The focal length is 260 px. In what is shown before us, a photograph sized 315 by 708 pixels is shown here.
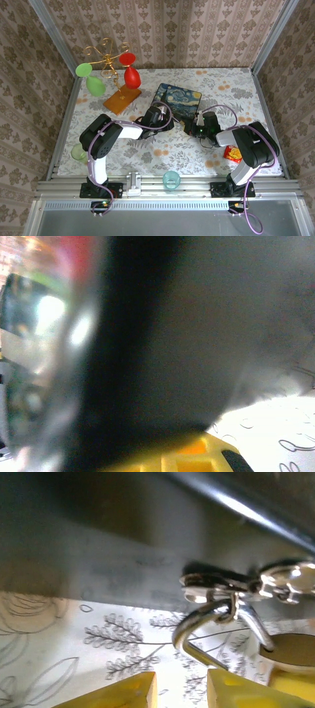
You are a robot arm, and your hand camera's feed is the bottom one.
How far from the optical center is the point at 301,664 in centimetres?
11.7

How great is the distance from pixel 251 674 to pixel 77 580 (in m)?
0.123

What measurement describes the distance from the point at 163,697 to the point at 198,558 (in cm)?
7.6

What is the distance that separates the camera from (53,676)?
92 millimetres

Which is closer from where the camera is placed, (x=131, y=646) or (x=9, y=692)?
(x=9, y=692)

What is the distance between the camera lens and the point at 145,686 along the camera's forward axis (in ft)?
0.256

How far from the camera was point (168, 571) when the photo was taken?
0.241ft

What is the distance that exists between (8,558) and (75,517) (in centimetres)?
2.8

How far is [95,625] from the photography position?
10.3 centimetres

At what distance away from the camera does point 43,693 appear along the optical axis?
0.089 meters

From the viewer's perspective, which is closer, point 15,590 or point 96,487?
point 96,487

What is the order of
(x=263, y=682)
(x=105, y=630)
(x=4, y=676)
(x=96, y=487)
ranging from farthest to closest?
(x=263, y=682) → (x=105, y=630) → (x=4, y=676) → (x=96, y=487)

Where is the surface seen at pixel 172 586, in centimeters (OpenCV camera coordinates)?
(0.5, -0.1, 8.6)

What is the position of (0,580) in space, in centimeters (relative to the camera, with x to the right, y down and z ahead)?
(-4.7, -0.3, 8.0)

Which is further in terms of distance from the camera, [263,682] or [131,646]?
[263,682]

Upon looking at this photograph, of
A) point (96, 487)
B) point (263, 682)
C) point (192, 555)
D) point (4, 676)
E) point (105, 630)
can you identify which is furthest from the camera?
point (263, 682)

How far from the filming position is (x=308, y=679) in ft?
0.376

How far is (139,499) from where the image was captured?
0.044 meters

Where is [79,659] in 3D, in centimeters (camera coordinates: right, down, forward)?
(-2.9, 2.6, 9.8)

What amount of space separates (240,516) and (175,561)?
0.075 feet

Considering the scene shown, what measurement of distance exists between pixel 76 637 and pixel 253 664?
11.1 cm

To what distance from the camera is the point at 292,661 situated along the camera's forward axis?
0.119 m
